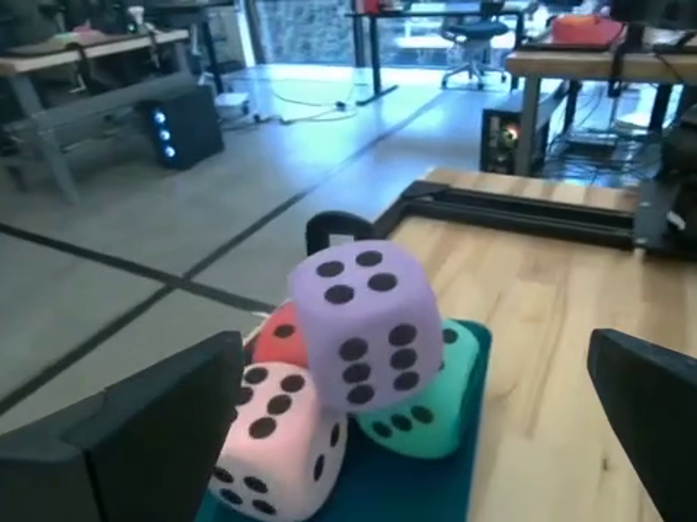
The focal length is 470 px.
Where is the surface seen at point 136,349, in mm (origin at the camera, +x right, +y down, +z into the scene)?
(-810, 341, 1852)

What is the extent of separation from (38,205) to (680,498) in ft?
12.41

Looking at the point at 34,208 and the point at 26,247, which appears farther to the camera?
the point at 34,208

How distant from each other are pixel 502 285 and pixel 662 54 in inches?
57.11

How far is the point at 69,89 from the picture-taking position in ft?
10.42

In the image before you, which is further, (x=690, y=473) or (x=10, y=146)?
(x=10, y=146)

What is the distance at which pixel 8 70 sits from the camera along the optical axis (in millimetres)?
2737

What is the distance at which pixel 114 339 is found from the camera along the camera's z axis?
1.92 meters

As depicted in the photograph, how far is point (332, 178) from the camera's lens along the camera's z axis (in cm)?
311.6

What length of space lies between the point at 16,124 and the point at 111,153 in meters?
0.89

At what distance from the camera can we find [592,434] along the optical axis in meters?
0.35

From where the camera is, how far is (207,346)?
0.318ft

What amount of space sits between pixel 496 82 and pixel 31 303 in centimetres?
441.4

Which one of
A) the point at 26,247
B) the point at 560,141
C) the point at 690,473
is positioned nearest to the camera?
the point at 690,473

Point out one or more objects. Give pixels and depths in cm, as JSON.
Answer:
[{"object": "red die", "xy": [280, 335], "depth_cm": 36.6}, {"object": "turquoise die", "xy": [419, 415], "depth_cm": 31.7}, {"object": "pink die", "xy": [275, 435], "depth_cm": 28.6}, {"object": "purple die", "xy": [365, 320], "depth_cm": 25.4}]

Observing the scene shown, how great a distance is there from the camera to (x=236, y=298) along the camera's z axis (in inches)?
81.29

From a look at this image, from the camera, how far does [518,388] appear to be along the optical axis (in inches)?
15.69

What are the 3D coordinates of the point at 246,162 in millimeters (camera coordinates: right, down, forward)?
(-746, -731, 3551)
